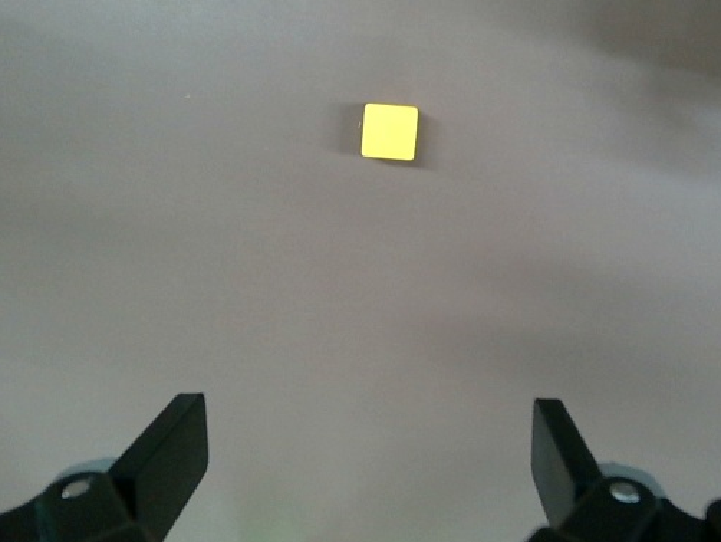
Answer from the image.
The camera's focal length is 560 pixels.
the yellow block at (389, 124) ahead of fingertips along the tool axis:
372 millimetres
